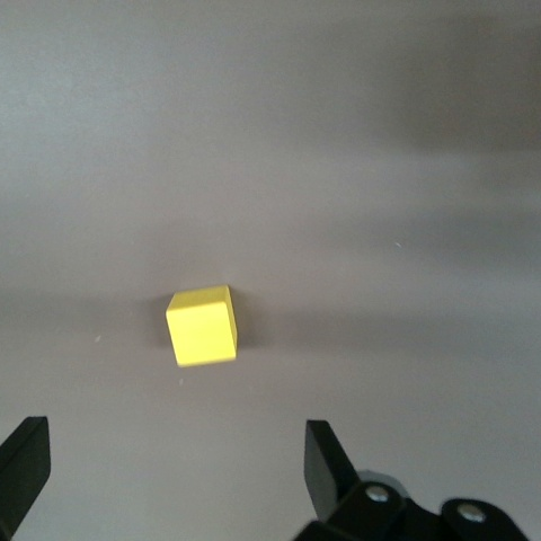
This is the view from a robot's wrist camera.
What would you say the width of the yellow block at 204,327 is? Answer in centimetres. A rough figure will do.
Approximately 5 cm.
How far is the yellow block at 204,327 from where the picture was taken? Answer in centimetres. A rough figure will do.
Approximately 36 cm.
